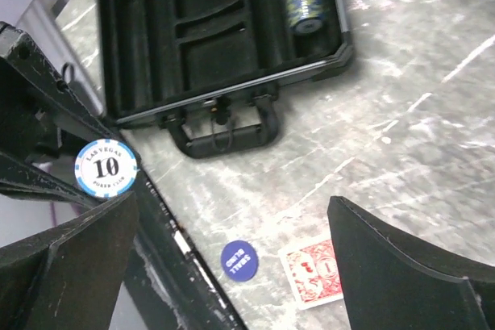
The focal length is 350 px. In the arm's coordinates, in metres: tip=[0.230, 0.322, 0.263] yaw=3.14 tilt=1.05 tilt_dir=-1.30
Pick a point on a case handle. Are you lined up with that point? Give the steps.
Case handle: pixel (251, 136)
Spot straight below the gripper: (343, 199)
Offset right in the picture ≈ -0.095 m
Offset up in the picture ≈ 0.072 m
Picture right, in the arm's axes = (cos(yaw), sin(yaw)) = (cos(3.14), sin(3.14)) = (-1.000, 0.002)
Picture up, in the arm's axes = (-sin(yaw), cos(yaw)) = (-0.002, -1.000)
Move = offset right * picture right + offset up * picture up = -0.095 * (-1.000, 0.002) + 0.072 * (-0.002, -1.000) = (0.095, -0.072) m
New position = tip + move = (0.230, 0.322) + (0.095, -0.072) = (0.325, 0.250) m
Distance to move = sqrt(0.095^2 + (-0.072)^2) = 0.119 m
Lined up (within 0.02 m)? 0.119 >= 0.02, so no
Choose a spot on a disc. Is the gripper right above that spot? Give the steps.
Disc: pixel (106, 167)
Spot straight below the gripper: (343, 199)
Offset right in the picture ≈ -0.117 m
Offset up in the picture ≈ 0.023 m
Picture right, in the arm's axes = (cos(yaw), sin(yaw)) = (cos(3.14), sin(3.14)) = (-1.000, 0.002)
Picture up, in the arm's axes = (-sin(yaw), cos(yaw)) = (-0.002, -1.000)
Move = offset right * picture right + offset up * picture up = -0.117 * (-1.000, 0.002) + 0.023 * (-0.002, -1.000) = (0.117, -0.023) m
New position = tip + move = (0.230, 0.322) + (0.117, -0.023) = (0.347, 0.299) m
Distance to move = sqrt(0.117^2 + (-0.023)^2) = 0.119 m
Lined up (within 0.02 m)? 0.119 >= 0.02, so no
